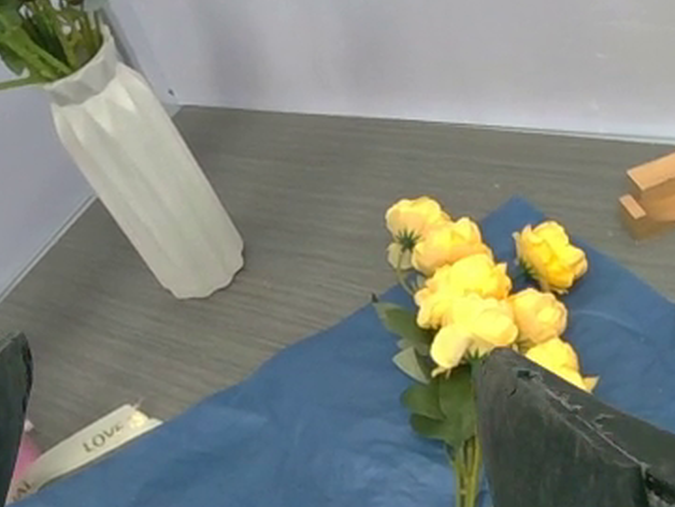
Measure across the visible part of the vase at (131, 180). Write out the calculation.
True size: about 8.2 cm
Endpoints: (100, 201), (186, 145)
Size in pixels = sqrt((186 - 100)^2 + (201 - 145)^2) = 103 px
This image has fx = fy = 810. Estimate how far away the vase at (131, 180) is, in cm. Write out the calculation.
Distance = focal length * true size / size in pixels = 810 * 8.2 / 103 = 64.5 cm
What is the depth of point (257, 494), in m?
0.547
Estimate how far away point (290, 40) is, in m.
0.822
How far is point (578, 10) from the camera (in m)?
0.632
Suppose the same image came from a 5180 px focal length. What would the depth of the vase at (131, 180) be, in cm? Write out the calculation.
Distance = focal length * true size / size in pixels = 5180 * 8.2 / 103 = 412.4 cm
